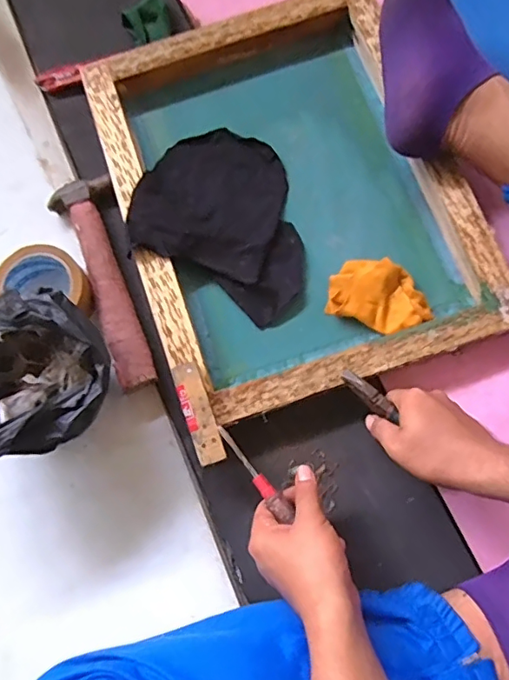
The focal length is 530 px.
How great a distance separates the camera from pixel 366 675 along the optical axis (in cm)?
38.8

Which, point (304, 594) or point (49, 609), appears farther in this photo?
point (49, 609)

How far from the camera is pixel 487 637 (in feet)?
1.518

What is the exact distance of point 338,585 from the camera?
419mm

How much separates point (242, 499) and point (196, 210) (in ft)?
1.055

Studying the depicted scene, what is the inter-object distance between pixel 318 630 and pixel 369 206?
1.468ft

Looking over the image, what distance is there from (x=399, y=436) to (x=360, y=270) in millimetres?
189

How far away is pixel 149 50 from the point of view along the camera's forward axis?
0.641m

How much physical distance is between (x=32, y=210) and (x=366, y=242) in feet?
1.319

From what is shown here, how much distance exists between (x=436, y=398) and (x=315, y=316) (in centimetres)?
15.8

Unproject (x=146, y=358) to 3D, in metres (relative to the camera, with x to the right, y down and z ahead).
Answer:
(-0.116, 0.020, 0.573)

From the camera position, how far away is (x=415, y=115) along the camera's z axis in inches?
21.77

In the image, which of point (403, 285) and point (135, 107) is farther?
point (135, 107)

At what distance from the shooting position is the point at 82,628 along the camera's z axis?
1.743 feet

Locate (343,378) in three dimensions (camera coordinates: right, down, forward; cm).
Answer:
(9.0, 3.9, 53.9)

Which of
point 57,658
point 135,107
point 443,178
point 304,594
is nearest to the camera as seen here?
point 304,594

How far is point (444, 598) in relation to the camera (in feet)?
1.602

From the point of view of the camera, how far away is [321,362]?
1.832ft

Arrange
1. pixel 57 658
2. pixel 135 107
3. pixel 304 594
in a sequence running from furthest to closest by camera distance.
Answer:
pixel 135 107 > pixel 57 658 > pixel 304 594

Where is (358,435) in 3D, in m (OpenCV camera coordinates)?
(0.110, 0.101, 0.567)

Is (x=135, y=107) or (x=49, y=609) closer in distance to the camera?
(x=49, y=609)

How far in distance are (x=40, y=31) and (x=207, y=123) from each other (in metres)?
0.254

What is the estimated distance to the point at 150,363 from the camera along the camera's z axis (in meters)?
0.574
